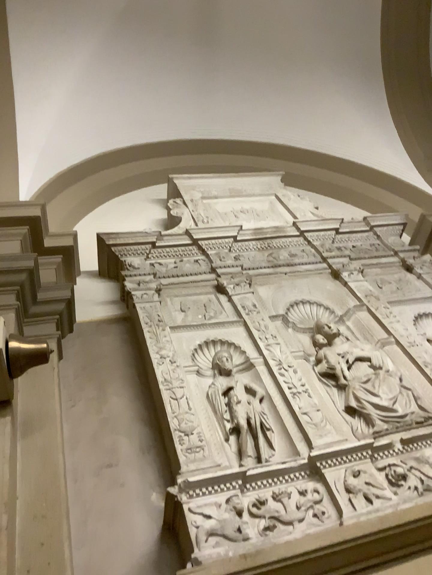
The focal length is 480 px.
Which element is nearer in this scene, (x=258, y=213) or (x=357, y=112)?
(x=258, y=213)

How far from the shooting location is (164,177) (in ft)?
14.3

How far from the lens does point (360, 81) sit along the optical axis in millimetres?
4371

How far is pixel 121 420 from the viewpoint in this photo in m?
2.26

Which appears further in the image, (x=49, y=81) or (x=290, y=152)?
(x=290, y=152)

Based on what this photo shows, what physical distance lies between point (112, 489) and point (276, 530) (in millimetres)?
694

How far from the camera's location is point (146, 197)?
13.6ft

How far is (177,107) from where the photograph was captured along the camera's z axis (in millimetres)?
4406

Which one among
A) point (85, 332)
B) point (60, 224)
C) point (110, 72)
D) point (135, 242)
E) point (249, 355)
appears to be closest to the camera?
point (249, 355)

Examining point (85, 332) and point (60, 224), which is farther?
point (60, 224)

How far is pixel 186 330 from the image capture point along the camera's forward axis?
259cm

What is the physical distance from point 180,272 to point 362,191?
2.24 meters

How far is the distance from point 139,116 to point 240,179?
1088 mm

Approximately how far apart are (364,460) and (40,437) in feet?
4.34

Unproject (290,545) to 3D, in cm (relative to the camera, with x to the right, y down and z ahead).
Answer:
(24, 84, 155)

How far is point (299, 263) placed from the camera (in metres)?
3.24

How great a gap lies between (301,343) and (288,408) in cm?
52

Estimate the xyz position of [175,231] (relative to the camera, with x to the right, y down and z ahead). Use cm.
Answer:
(-29, -39, 337)

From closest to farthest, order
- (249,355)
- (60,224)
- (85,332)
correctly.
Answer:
(249,355) < (85,332) < (60,224)

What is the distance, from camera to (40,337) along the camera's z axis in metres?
2.40

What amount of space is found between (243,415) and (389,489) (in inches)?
26.0

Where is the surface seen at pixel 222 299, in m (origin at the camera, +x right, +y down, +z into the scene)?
(0.04, 0.07, 2.85)

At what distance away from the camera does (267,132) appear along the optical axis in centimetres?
462
